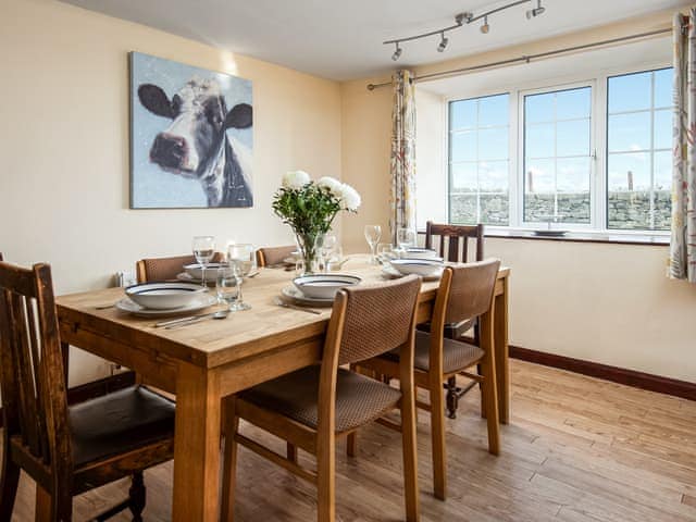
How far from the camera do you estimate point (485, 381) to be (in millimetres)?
2275

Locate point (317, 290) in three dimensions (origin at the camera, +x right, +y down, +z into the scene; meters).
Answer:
(-0.10, 0.10, 1.69)

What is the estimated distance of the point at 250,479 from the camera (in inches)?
82.8

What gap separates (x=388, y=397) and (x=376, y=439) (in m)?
0.81

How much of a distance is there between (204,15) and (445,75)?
1.82m

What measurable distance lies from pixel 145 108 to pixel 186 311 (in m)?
2.05

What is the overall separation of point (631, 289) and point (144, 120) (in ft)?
10.4

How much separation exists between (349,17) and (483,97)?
5.38 ft

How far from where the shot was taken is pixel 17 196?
2621 millimetres

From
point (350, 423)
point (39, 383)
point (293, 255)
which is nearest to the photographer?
point (39, 383)

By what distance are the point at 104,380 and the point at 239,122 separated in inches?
76.5

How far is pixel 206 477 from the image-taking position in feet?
4.02

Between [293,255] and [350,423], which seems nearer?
[350,423]

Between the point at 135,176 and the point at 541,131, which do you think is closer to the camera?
the point at 135,176

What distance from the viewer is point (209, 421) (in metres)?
1.21

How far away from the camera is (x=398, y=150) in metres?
4.02

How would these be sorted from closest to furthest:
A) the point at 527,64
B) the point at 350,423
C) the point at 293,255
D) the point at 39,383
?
the point at 39,383, the point at 350,423, the point at 293,255, the point at 527,64

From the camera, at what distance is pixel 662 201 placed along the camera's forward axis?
3424mm

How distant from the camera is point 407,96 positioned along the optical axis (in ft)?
13.0

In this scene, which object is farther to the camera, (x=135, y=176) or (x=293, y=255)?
(x=135, y=176)

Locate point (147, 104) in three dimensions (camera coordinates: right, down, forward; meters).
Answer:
(-1.22, -0.95, 3.10)

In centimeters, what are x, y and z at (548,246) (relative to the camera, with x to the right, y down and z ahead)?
(137, -10, 348)

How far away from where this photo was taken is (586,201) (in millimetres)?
3744
